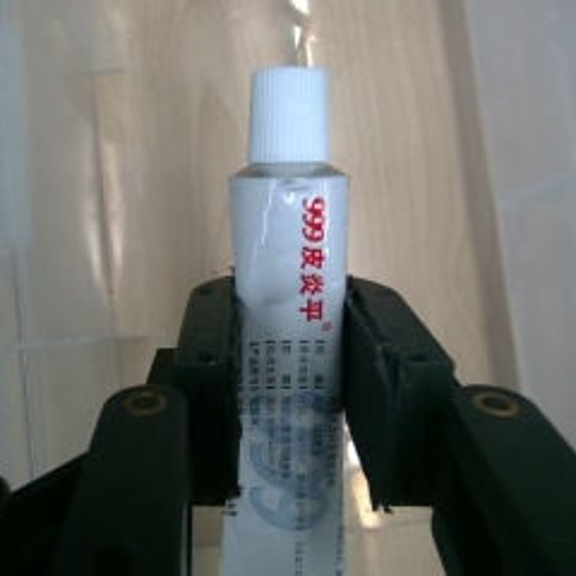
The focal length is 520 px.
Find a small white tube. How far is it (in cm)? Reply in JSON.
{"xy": [286, 190], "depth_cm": 8.9}
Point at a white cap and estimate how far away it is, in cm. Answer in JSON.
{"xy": [286, 90], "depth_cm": 9.2}
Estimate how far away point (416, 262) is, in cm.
23.1
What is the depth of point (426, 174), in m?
0.233
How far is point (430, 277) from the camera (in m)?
0.230
